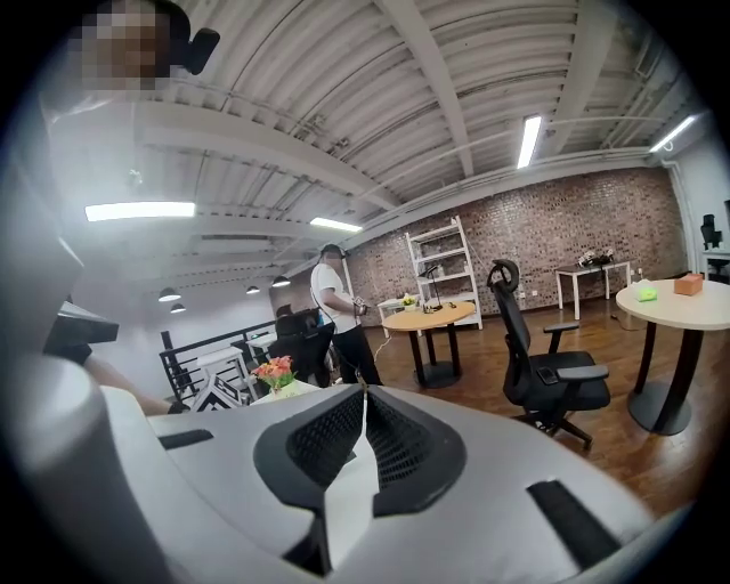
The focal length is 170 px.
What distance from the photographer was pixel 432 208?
3329 millimetres

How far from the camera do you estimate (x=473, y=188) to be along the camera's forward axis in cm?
281.0

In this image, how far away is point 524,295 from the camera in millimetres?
2608

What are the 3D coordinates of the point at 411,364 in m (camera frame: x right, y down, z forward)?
(0.623, 1.010, 2.275)

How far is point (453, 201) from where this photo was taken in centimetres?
308.2

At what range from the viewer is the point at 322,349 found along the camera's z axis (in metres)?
1.26

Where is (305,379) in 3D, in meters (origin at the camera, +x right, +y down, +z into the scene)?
(-0.442, 0.623, 1.122)

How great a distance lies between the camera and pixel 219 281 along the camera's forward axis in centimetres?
410.9

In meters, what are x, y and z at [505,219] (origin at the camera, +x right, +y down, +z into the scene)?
(2.639, -1.387, 2.607)

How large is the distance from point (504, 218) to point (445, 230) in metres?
1.27

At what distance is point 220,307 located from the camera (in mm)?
4041

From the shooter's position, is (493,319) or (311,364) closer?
(311,364)

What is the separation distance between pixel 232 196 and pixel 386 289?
359.5 cm

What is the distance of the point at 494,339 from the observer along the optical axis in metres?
2.19

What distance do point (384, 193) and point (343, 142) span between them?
4.558 feet

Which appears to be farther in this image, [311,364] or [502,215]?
[502,215]

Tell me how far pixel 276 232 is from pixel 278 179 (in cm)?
119.0

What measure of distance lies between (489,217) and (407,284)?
223.4 cm

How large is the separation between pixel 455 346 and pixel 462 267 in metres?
2.16

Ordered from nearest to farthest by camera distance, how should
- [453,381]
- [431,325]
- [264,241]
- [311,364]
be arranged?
[311,364]
[431,325]
[453,381]
[264,241]

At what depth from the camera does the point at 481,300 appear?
3.08 meters

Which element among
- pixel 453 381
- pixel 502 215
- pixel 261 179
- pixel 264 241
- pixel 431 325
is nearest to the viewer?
pixel 431 325

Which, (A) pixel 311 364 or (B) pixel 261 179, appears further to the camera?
(B) pixel 261 179
